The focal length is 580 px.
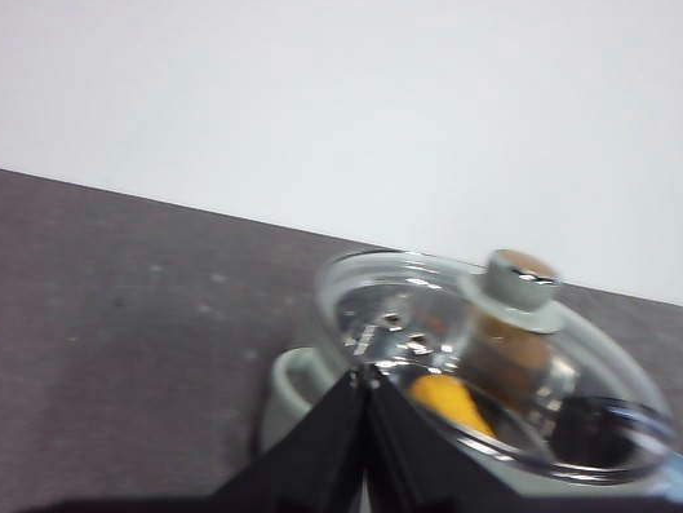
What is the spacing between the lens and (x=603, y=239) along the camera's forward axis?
1009 millimetres

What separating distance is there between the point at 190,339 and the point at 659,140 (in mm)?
799

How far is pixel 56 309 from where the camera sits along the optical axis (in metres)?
0.50

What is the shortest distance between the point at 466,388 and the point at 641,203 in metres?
0.71

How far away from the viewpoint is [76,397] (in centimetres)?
41.5

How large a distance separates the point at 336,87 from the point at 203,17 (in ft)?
0.60

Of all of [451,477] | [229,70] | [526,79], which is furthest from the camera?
[526,79]

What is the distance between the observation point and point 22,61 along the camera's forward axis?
2.231ft

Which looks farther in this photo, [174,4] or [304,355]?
[174,4]

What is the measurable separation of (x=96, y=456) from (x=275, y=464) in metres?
0.34

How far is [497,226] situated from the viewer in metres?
0.95

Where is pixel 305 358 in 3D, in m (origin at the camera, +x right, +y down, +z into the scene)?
(-0.020, 0.057, 0.329)

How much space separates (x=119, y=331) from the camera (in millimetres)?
501

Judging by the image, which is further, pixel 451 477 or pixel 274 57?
pixel 274 57

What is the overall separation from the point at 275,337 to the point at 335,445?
47.8 cm

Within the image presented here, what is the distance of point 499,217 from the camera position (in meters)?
0.94

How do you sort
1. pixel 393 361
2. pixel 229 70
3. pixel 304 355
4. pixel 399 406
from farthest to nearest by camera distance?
pixel 229 70 > pixel 393 361 > pixel 304 355 > pixel 399 406

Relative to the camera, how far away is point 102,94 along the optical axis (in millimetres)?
719

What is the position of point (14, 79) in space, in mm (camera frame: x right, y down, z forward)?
(-370, -201, 686)

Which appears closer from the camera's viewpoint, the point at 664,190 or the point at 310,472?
the point at 310,472

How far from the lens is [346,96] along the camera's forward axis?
79.6 centimetres

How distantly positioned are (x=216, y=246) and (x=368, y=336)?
1.096 feet

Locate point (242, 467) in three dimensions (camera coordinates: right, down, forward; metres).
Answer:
(-0.068, 0.144, 0.402)
